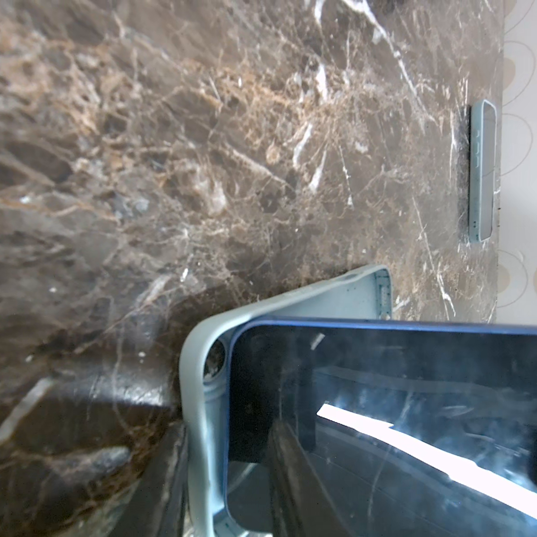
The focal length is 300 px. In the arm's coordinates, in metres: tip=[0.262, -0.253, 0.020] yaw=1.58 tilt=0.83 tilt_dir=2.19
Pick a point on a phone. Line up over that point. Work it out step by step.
Phone: pixel (425, 412)
Spot straight below the gripper: (223, 441)
Error right in the picture ≈ 0.045 m
Error up in the picture ≈ 0.010 m
Picture right, in the arm's axes = (cos(yaw), sin(yaw)) = (cos(1.58), sin(1.58)) = (-0.009, 1.000)
Picture up, in the arm's axes = (-sin(yaw), cos(yaw)) = (-1.000, -0.009)
Move = error right * picture right + error up * picture up = 0.045 * (-0.009, 1.000) + 0.010 * (-1.000, -0.009) = (-0.010, 0.045) m
Target = tip + move = (0.262, -0.253) + (-0.010, 0.045) = (0.252, -0.208) m
Distance to move = sqrt((-0.010)^2 + 0.045^2) = 0.046 m
Lined up already (within 0.02 m)? 0.046 >= 0.02, so no
